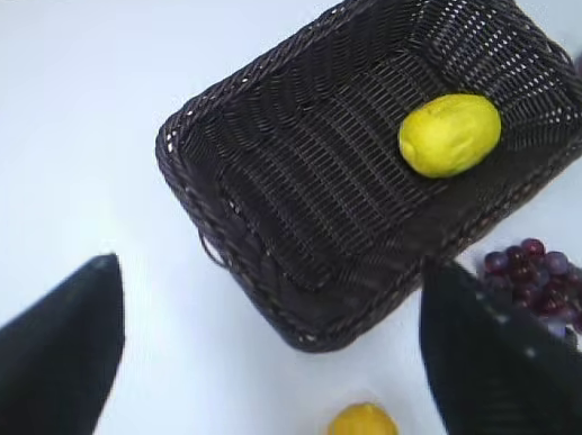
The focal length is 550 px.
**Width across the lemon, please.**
~89 mm.

